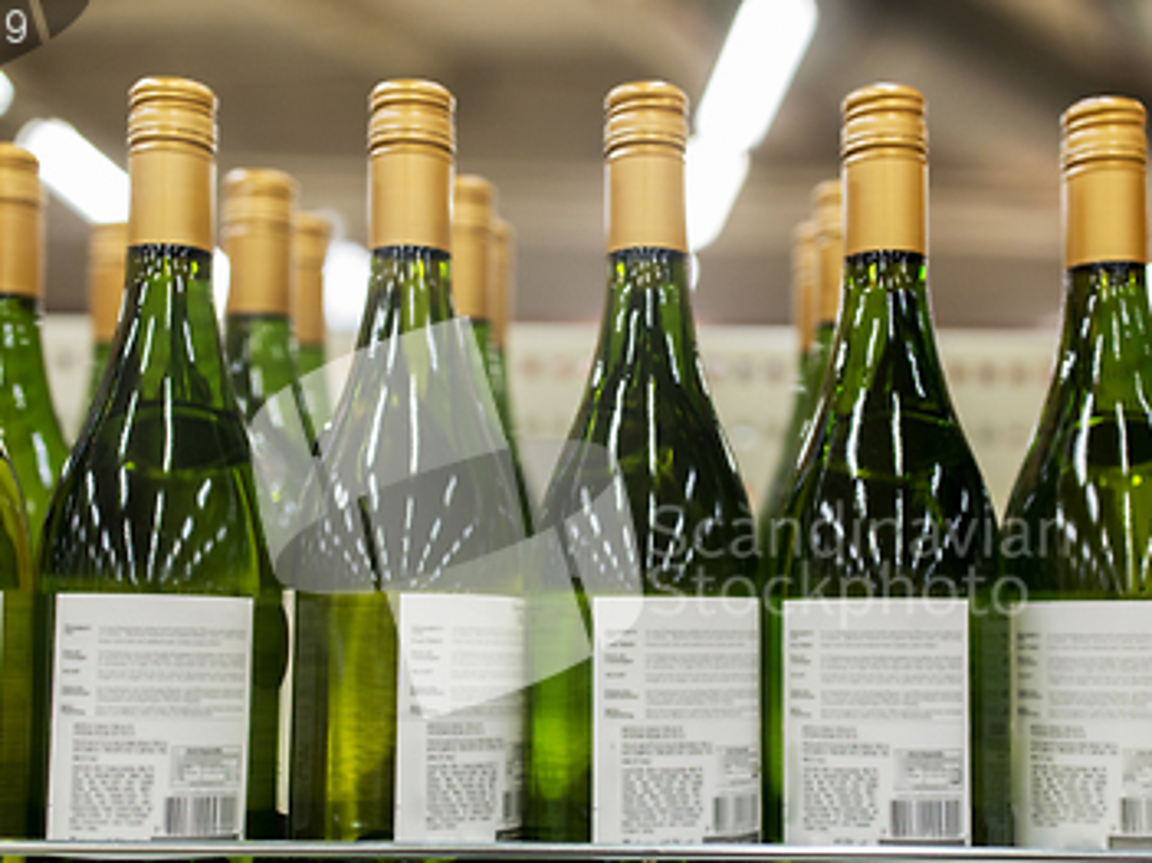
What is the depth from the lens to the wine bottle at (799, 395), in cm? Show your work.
Opposite edges: (812, 217), (776, 514)
Actual size parallel to the image plane ~ 21.8 cm
Size in the image = sqrt((812 - 776)**2 + (514 - 217)**2) = 299 px
Focal length ~ 1200 px
Distance = focal length * actual size / size in the image = 1200 * 21.8 / 299 = 87.5 cm
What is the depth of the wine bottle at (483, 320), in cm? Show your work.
Opposite edges: (483, 177), (525, 525)
Actual size parallel to the image plane ~ 22.8 cm
Size in the image = sqrt((525 - 483)**2 + (525 - 177)**2) = 351 px
Distance = focal length * actual size / size in the image = 1200 * 22.8 / 351 = 77.9 cm
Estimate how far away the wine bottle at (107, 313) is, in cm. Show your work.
Opposite edges: (96, 224), (95, 394)
Actual size parallel to the image plane ~ 11.6 cm
Size in the image = sqrt((96 - 95)**2 + (394 - 224)**2) = 170 px
Distance = focal length * actual size / size in the image = 1200 * 11.6 / 170 = 81.9 cm
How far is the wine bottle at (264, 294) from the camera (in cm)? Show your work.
Opposite edges: (247, 168), (250, 419)
Actual size parallel to the image plane ~ 17.3 cm
Size in the image = sqrt((250 - 247)**2 + (419 - 168)**2) = 251 px
Distance = focal length * actual size / size in the image = 1200 * 17.3 / 251 = 82.7 cm
